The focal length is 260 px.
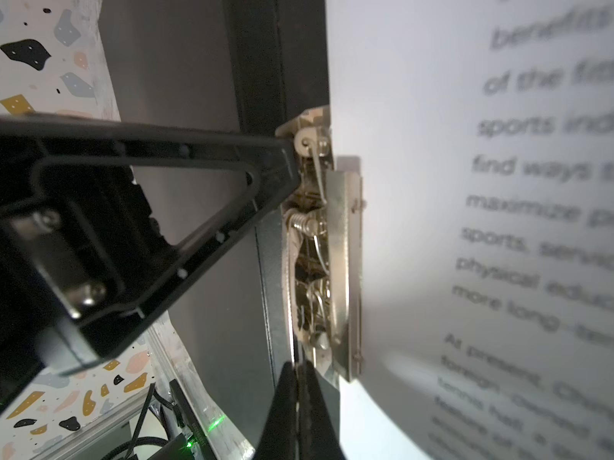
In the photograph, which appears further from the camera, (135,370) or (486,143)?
(135,370)

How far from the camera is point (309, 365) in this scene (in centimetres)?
8.9

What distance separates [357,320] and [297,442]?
35 mm

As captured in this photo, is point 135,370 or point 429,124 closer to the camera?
point 429,124

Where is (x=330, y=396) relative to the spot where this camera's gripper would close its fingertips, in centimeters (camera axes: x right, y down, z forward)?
(1.4, 1.5, 1.4)

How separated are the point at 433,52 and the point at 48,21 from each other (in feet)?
1.641

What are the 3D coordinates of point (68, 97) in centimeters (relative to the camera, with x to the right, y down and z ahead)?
(-34.4, -18.0, 35.7)

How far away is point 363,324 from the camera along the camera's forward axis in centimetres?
8.5

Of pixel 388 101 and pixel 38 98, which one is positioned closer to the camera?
pixel 388 101

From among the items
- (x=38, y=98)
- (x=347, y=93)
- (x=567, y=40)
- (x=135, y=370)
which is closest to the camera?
(x=567, y=40)

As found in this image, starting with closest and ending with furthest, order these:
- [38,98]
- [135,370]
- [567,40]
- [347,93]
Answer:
[567,40] < [347,93] < [38,98] < [135,370]

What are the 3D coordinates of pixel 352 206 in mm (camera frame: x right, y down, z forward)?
(12, -6, 72)

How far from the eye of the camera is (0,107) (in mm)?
319

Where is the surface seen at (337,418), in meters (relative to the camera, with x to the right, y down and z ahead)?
(0.013, 0.074, 0.109)

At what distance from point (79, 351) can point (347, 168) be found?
89 mm

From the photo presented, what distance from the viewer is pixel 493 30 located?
0.044 meters

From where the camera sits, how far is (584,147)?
0.136 ft

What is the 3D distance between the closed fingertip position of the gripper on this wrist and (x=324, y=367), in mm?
11

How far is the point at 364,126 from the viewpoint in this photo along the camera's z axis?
0.064 metres

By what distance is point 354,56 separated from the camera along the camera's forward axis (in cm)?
6.0

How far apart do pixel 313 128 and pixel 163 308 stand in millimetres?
69

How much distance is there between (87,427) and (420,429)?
0.812 m

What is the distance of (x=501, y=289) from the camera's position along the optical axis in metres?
0.055

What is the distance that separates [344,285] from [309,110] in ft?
0.164

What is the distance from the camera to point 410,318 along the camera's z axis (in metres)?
0.072

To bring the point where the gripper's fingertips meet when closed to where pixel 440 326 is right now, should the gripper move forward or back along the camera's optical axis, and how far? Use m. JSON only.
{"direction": "back", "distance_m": 0.028}

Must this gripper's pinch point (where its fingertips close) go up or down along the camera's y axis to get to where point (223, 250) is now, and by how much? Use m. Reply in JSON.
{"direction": "up", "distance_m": 0.043}
